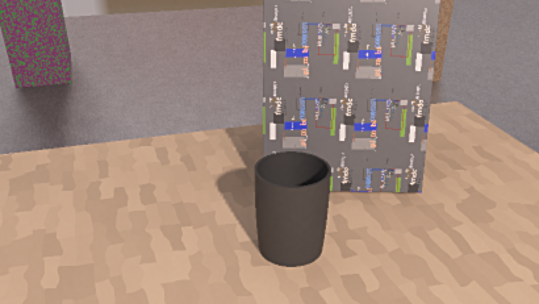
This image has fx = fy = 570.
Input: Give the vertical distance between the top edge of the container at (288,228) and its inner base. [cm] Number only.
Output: 5.6
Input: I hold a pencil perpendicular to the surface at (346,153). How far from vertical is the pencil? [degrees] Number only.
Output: 76
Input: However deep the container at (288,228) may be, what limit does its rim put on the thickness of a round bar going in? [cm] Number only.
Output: 4.4
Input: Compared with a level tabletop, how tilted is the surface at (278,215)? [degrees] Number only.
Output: 89
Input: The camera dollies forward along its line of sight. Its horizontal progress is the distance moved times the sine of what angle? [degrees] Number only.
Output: 64
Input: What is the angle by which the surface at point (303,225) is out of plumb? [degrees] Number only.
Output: 2
